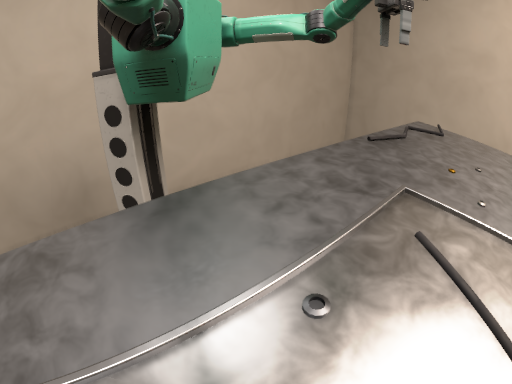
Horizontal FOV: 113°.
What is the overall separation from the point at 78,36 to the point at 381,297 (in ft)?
5.89

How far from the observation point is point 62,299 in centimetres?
25.2

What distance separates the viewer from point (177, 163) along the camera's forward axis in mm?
1907

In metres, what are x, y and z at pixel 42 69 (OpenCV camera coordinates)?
(-1.243, -0.713, 1.038)

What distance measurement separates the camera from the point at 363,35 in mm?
2497

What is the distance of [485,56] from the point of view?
1.53 meters

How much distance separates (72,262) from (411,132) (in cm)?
127.0

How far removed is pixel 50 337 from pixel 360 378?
32.8 cm

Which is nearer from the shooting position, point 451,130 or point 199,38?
point 199,38

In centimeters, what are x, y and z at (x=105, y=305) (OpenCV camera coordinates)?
(-18.1, 13.7, 25.7)

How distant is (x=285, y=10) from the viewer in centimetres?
191.9

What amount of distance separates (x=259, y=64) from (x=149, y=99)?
167.6 cm

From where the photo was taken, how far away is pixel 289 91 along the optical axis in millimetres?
2334

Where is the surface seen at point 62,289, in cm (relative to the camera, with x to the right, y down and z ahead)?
(-26.0, 13.1, 26.6)

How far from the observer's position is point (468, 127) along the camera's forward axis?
6.334 ft

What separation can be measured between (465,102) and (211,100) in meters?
2.40

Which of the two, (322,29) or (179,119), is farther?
(179,119)

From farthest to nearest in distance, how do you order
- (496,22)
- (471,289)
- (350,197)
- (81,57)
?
(496,22) → (81,57) → (350,197) → (471,289)

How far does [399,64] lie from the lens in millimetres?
2307

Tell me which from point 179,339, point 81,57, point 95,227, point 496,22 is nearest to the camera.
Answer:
point 179,339

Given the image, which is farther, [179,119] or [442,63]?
[442,63]

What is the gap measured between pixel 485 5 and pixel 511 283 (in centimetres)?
279.4

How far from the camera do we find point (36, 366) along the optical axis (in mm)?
163
